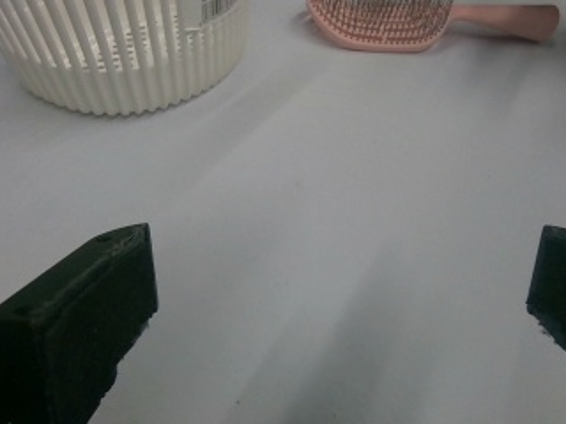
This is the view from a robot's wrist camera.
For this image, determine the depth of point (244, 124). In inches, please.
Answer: Looks like 9.3 in.
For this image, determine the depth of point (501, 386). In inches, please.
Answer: Looks like 5.9 in.
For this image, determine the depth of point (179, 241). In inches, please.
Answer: Looks like 7.2 in.
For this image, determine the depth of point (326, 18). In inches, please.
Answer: Looks like 11.8 in.
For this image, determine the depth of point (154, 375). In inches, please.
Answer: Looks like 5.7 in.
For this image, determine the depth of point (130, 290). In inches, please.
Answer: Looks like 3.1 in.
